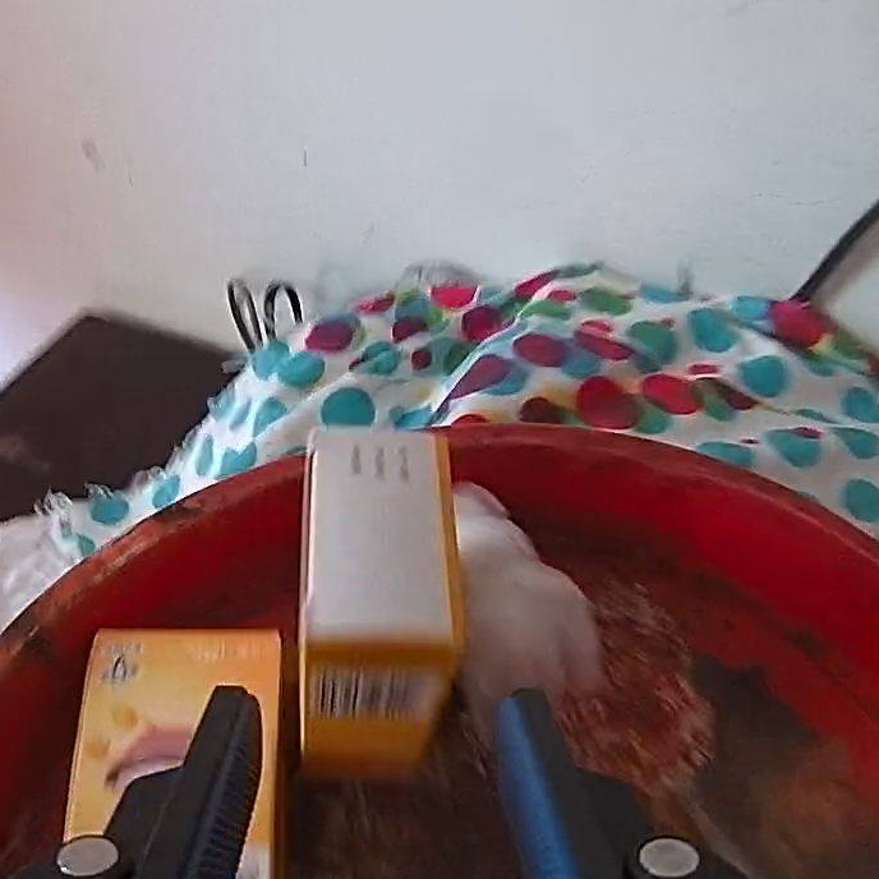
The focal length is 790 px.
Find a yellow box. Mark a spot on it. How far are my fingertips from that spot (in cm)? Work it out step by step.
Where the fingertips would meet: pixel (374, 702), depth ~ 13.1 cm
Yellow box: pixel (378, 627), depth ~ 14.0 cm
Ahead = object depth - fingertip depth = 14.0 - 13.1 = 0.9 cm
Right of the fingertips ~ 0.1 cm
Down from the fingertips ~ -1.1 cm
Total distance = sqrt(ahead**2 + right**2 + down**2) = sqrt(0.9**2 + 0.1**2 + (-1.1)**2) = 1.4 cm
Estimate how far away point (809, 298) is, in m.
0.324
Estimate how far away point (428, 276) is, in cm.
41.5
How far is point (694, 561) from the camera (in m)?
0.245
